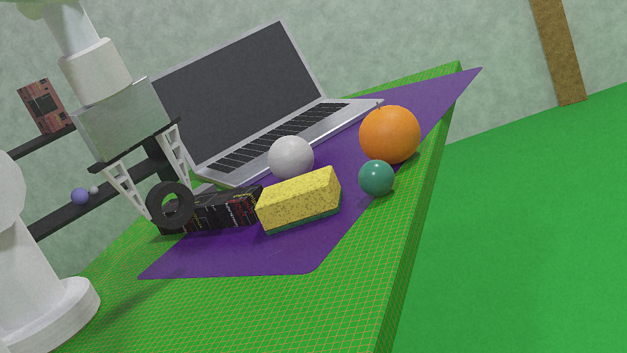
Q: is the ball at (376, 178) closer than 20 inches to the camera
Return a boolean.
A: false
Q: If you measured from the camera, would the spot at (555, 163) or the sponge at (299, 200) be closer? Tell me briefly.
A: The sponge at (299, 200) is closer to the camera.
Q: Pick the nearer of the laptop at (250, 104) and the spot at (36, 274). Tell me briefly.
A: The spot at (36, 274) is the nearer one.
Q: Camera-to-spot at (476, 321) range? Roughly is fine. Tell me briefly.
A: Somewhere near 72 inches.
